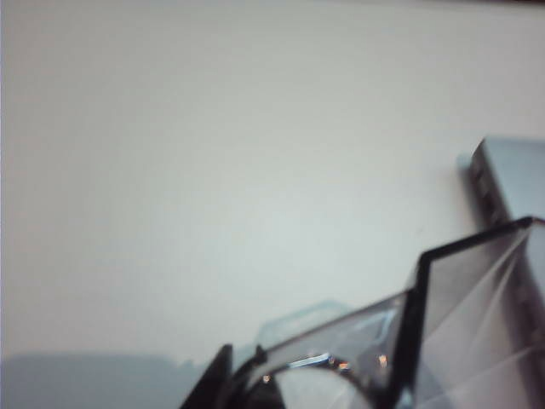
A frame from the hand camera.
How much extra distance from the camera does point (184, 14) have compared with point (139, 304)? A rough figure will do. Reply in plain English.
The front-to-back separation from point (139, 304) back to point (184, 14) is 6 inches.
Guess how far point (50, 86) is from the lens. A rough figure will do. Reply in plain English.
The distance between the lens and point (50, 86) is 10 inches.
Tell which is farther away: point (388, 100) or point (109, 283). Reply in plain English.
Of point (388, 100) and point (109, 283), the one with the larger depth is point (388, 100).
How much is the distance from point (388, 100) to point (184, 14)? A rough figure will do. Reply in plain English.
Point (388, 100) and point (184, 14) are 7 inches apart.
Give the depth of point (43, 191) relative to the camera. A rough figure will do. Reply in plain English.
Along the camera's viewing axis, point (43, 191) is 8 inches out.
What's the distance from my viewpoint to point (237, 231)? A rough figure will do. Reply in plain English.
The camera sees point (237, 231) at a depth of 8 inches.
